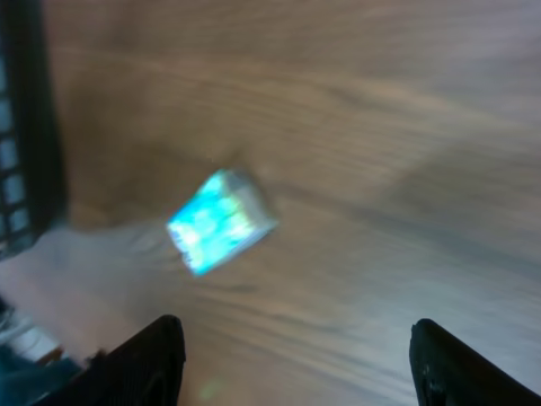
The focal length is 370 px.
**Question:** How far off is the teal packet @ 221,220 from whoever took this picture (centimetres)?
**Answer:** Maybe 25.0 centimetres.

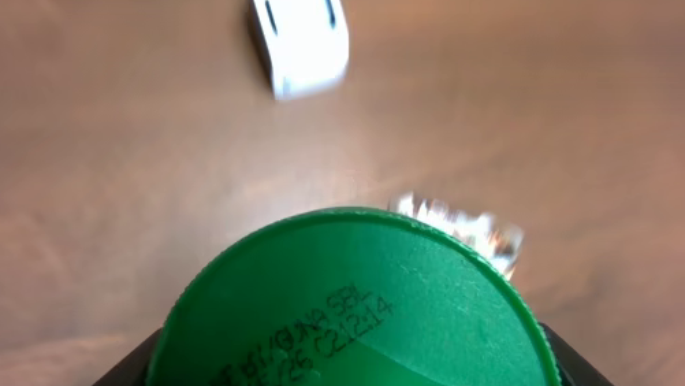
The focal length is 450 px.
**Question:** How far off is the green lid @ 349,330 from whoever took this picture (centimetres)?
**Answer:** Maybe 6.8 centimetres.

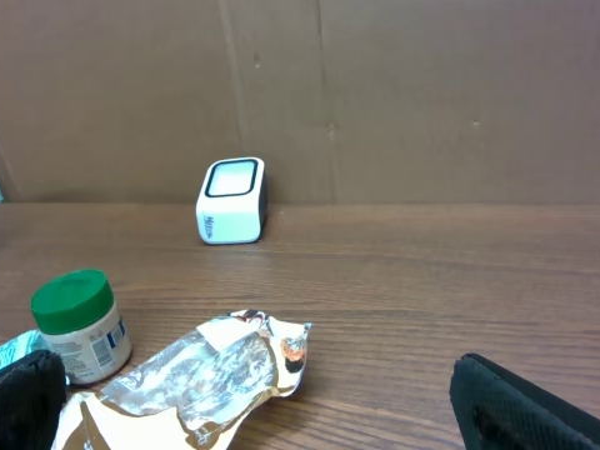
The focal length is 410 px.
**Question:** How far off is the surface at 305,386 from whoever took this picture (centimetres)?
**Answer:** Maybe 32.5 centimetres.

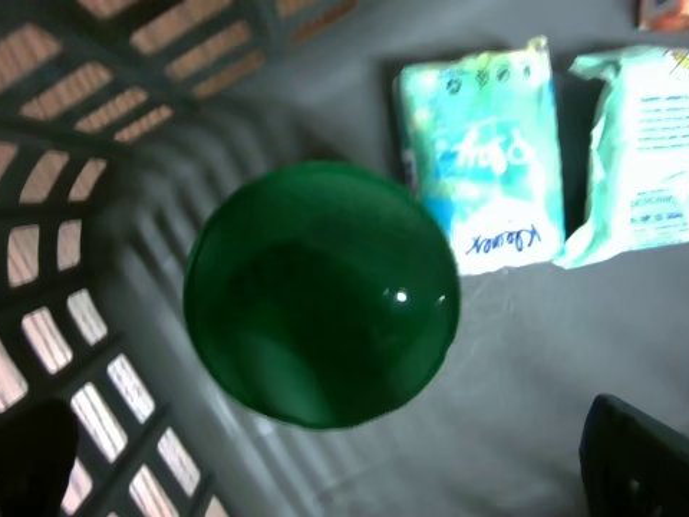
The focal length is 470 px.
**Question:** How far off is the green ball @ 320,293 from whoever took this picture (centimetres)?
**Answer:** Maybe 10.9 centimetres.

